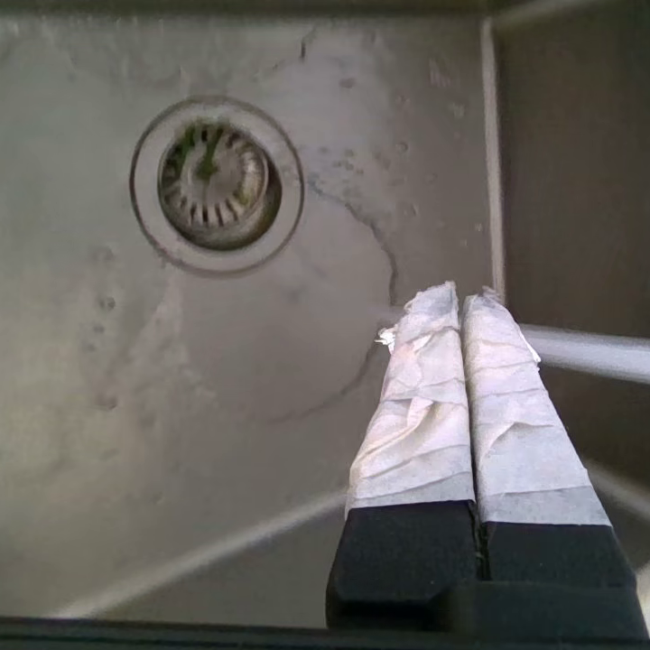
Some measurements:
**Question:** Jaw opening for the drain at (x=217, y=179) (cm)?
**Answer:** 11.7 cm

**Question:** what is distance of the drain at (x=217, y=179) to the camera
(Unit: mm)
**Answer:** 409 mm

